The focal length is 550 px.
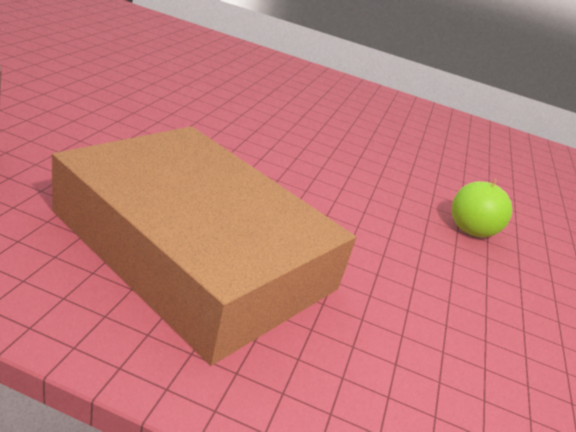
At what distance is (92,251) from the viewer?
51.6 centimetres

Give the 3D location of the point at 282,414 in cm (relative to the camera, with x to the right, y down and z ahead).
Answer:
(-0.4, 14.9, 41.0)

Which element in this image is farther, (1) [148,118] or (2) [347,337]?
(1) [148,118]

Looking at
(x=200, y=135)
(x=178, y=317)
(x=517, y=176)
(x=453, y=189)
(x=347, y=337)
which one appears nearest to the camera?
(x=178, y=317)

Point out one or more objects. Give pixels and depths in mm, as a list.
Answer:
- box (200, 235): 461 mm

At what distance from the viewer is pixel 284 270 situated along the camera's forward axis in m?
0.446

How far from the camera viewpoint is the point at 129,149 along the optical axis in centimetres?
55.6

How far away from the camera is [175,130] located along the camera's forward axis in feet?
2.017

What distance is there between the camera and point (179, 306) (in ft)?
1.441

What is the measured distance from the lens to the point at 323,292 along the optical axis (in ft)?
1.724

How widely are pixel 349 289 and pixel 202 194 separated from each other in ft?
0.576

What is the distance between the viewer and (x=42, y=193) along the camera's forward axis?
57.5 centimetres

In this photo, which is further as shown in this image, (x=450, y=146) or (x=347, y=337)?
(x=450, y=146)

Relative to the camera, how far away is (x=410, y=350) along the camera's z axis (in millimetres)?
499

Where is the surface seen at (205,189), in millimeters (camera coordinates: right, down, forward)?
(-79, -26, 525)

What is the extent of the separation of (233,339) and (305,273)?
84 mm

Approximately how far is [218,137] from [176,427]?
1.557ft

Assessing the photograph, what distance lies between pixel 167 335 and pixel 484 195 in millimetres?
422
